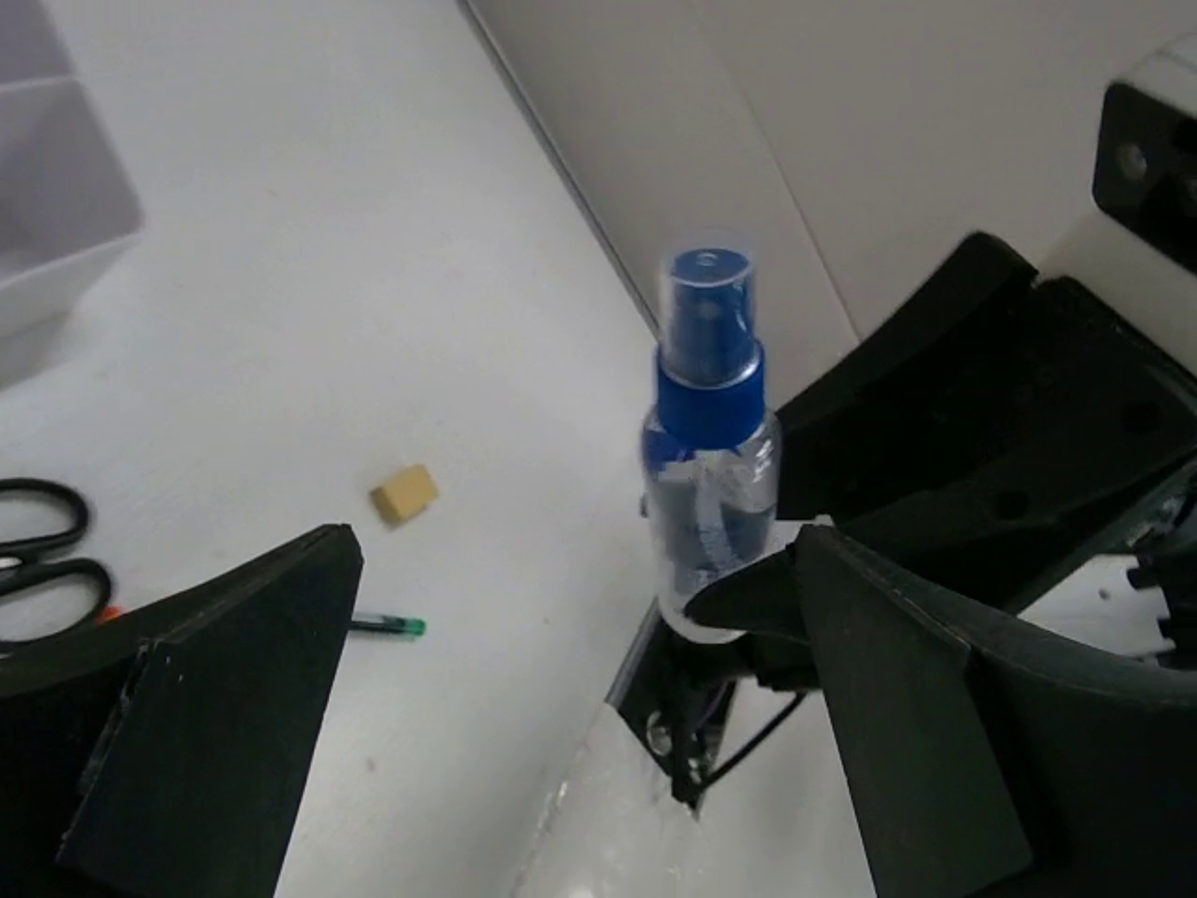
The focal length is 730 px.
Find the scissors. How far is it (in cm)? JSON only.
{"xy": [27, 569], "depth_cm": 26.5}
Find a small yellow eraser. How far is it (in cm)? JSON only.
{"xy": [408, 491], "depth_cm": 40.4}
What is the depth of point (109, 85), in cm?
34.6
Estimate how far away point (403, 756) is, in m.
0.37
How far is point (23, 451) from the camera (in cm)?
27.9
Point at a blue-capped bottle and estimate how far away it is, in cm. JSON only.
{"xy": [707, 438], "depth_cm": 14.1}
